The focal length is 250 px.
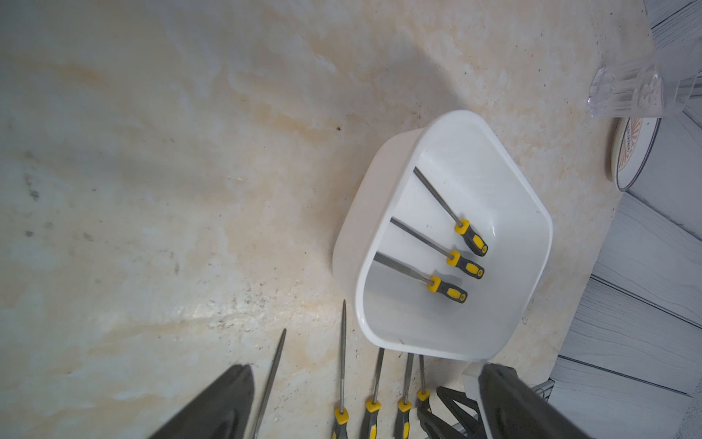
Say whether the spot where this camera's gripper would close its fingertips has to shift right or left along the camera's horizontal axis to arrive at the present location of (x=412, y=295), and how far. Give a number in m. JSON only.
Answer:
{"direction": "right", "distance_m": 0.060}

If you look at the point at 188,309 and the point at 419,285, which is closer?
the point at 188,309

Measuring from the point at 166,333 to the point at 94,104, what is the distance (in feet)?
0.411

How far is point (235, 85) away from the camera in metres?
0.144

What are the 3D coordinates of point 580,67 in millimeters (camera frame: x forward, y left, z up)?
(340, -309, 212)

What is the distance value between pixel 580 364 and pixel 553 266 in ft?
1.249

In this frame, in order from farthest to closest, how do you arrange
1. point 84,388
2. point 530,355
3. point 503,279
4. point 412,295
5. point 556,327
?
point 556,327 > point 530,355 > point 503,279 > point 412,295 > point 84,388

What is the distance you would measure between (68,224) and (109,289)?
3.7 cm

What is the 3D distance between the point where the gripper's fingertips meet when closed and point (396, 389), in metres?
0.249

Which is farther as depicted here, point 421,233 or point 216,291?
point 421,233

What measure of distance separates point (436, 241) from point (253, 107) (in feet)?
0.683

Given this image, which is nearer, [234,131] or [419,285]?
[234,131]

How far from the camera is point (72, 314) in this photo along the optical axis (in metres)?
0.132

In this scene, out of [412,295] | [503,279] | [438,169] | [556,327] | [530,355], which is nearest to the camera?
[438,169]

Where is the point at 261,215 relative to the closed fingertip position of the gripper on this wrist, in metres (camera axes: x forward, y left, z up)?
(0.074, 0.066, 0.059)

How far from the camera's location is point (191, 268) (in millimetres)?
156

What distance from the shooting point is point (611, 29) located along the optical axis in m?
0.359

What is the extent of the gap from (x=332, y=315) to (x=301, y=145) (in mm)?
140

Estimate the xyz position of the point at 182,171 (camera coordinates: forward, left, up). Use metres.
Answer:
(0.141, 0.101, 0.031)

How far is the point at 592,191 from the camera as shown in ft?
1.573

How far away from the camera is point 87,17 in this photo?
11.0cm

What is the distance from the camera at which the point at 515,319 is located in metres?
0.281

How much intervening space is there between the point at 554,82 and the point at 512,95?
0.093 m

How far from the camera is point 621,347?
2.206ft

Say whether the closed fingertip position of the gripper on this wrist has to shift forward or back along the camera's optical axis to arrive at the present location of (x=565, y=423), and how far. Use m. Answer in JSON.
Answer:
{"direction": "back", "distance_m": 0.034}

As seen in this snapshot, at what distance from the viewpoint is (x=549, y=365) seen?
24.68 inches

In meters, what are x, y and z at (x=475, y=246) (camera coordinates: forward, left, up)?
(0.286, -0.138, -0.019)
